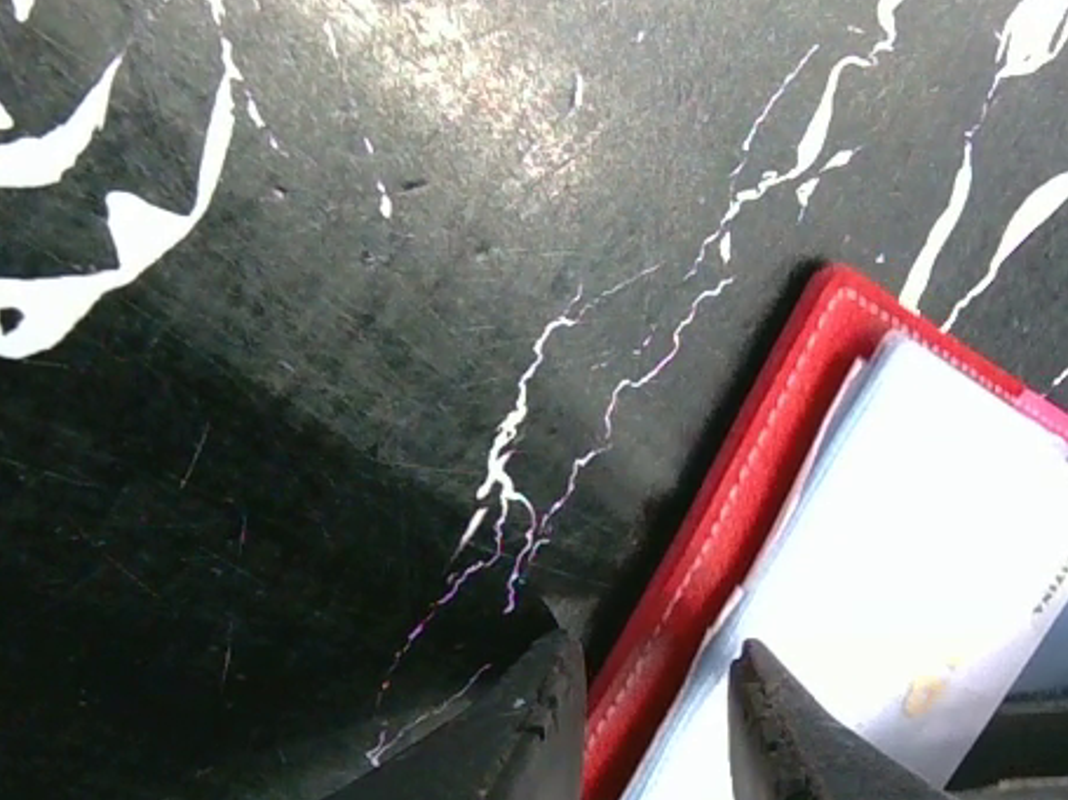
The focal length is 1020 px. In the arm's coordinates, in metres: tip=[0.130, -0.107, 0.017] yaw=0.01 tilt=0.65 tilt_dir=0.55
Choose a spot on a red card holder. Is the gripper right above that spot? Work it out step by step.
Red card holder: pixel (846, 315)
Where the gripper would land: (642, 649)
Gap right in the image ≈ 0.034 m
Gap up in the image ≈ 0.045 m
Image right, in the arm's axes = (cos(yaw), sin(yaw)) = (cos(0.01), sin(0.01)) = (1.000, 0.010)
Image up, in the arm's axes = (-sin(yaw), cos(yaw)) = (-0.010, 1.000)
Move = gap right × image right + gap up × image up = 0.034 × (1.000, 0.010) + 0.045 × (-0.010, 1.000) = (0.034, 0.045) m
New position = tip + move = (0.130, -0.107) + (0.034, 0.045) = (0.164, -0.062) m
Length of the move = √(0.034² + 0.045²) = 0.056 m
Lined up (within 0.02 m)? 0.056 ≥ 0.02, so no
